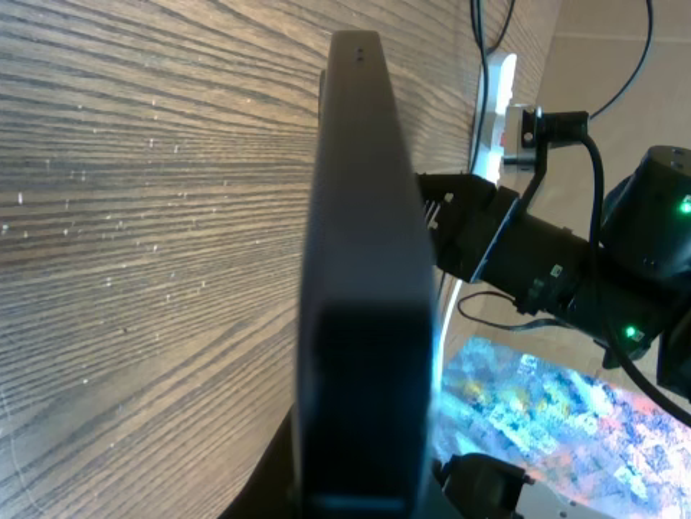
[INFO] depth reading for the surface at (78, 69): 15 cm
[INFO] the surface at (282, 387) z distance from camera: 33 cm
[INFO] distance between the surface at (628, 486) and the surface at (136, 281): 106 cm
